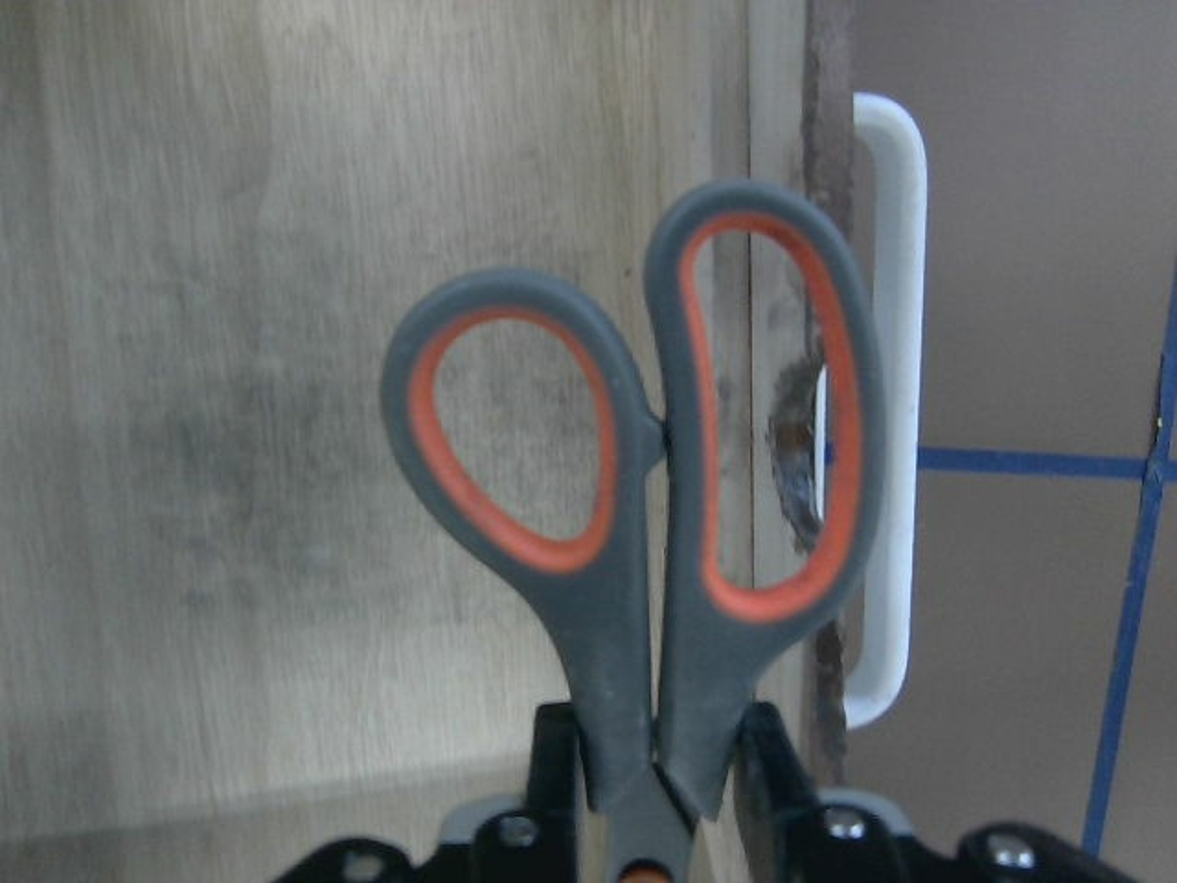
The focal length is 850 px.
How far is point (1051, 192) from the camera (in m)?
0.353
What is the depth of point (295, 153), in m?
0.214
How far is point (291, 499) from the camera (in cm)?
22.9
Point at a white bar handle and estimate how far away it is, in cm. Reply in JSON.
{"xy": [885, 127], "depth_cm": 20.5}
